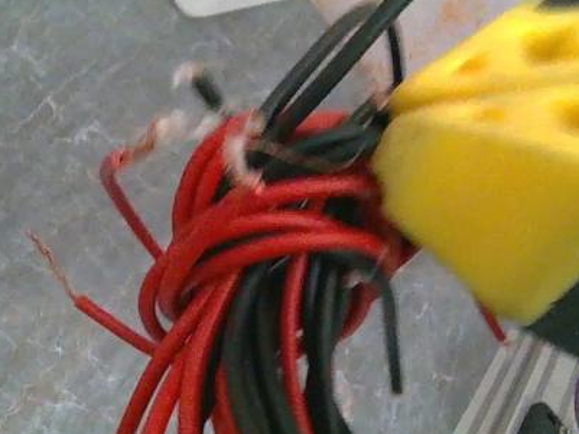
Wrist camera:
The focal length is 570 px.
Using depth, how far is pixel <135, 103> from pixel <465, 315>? 33.1 cm
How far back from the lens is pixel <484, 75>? 9.3 cm
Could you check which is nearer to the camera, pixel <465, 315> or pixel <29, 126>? pixel <29, 126>
